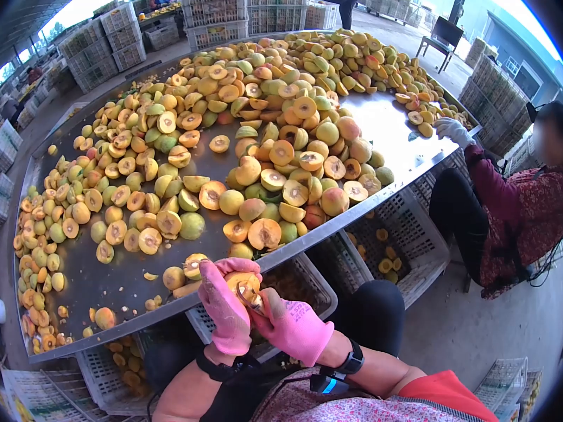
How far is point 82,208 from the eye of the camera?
0.424 metres

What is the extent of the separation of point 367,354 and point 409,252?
26.10 inches

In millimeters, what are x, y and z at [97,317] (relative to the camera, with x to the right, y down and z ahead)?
(-439, 255, 331)

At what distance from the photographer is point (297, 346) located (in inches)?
10.10

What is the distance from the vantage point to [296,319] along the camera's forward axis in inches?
10.76

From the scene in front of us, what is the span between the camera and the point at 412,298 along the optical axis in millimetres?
532

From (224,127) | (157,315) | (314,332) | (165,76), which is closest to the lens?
(314,332)

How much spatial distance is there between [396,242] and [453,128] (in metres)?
0.533

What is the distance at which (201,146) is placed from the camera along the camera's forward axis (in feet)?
1.931

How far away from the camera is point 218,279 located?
0.881 feet

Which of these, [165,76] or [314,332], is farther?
[165,76]

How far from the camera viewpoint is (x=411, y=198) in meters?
0.691

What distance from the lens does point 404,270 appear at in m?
0.826

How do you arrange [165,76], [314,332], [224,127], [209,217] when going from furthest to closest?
[165,76] > [224,127] > [209,217] > [314,332]

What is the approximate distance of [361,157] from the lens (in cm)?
52.4

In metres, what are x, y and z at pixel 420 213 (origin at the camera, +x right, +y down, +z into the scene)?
(0.503, 0.005, 0.667)

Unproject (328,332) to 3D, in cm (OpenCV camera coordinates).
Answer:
(7.0, 17.5, 27.4)

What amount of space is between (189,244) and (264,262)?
18.4 cm

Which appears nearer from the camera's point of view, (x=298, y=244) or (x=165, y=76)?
(x=298, y=244)

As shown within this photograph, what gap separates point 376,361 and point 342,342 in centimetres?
8.3

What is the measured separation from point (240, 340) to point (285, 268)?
1.741ft

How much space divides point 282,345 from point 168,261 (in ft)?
1.038

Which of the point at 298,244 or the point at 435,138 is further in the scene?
the point at 435,138
